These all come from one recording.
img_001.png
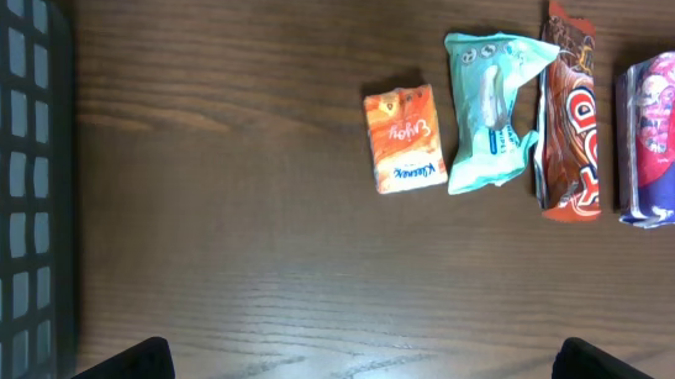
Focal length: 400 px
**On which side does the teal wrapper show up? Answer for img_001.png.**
right

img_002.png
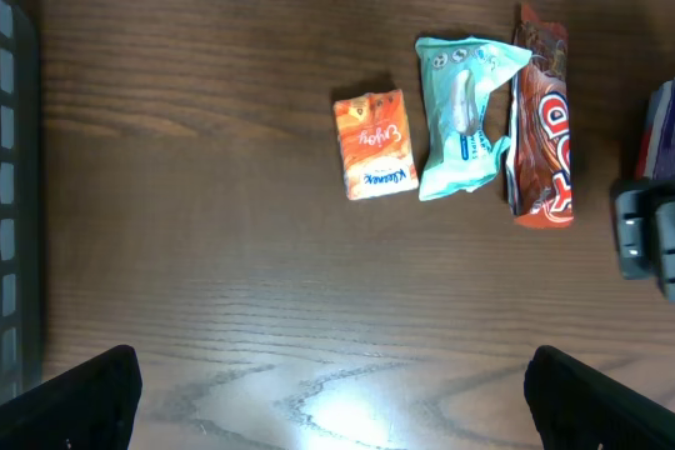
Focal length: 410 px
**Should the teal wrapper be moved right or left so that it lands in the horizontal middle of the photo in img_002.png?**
left

